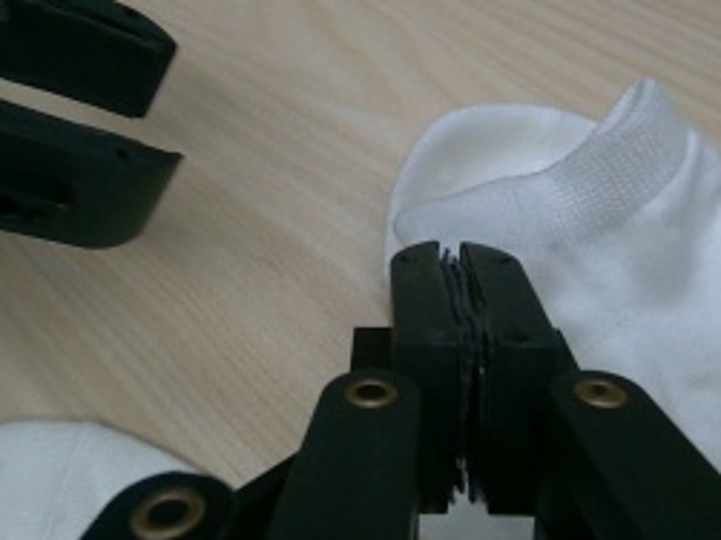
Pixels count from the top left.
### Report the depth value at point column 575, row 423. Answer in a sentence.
Relative to the camera, point column 575, row 423 sits at a depth of 62 mm.

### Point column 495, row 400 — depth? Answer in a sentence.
Looking through the camera, point column 495, row 400 is about 72 mm away.

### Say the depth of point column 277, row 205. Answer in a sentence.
By my estimate, point column 277, row 205 is 169 mm from the camera.

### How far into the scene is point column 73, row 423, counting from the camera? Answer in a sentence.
The distance from the camera to point column 73, row 423 is 146 mm.

